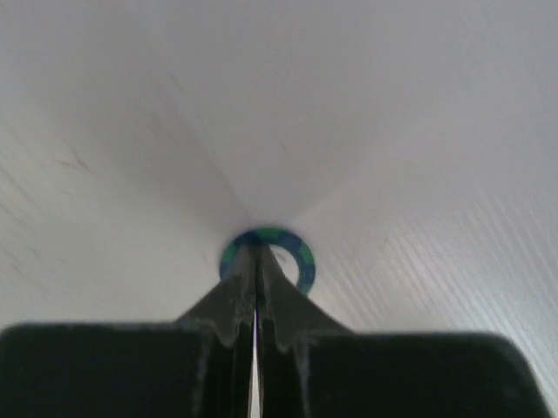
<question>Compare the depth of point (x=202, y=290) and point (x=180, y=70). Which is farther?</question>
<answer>point (x=202, y=290)</answer>
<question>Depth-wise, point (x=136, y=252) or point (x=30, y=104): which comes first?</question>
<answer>point (x=30, y=104)</answer>
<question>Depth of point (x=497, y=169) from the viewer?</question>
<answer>14.6 cm</answer>
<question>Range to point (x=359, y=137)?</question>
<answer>14.0 cm</answer>
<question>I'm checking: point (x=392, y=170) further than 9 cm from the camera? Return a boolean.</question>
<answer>true</answer>
